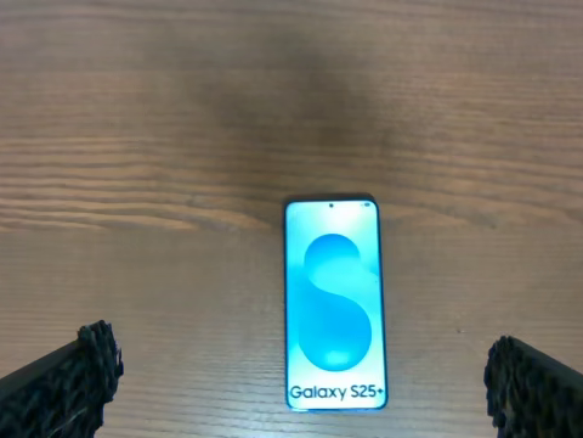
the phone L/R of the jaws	Right.
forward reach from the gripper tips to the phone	16.5 cm.
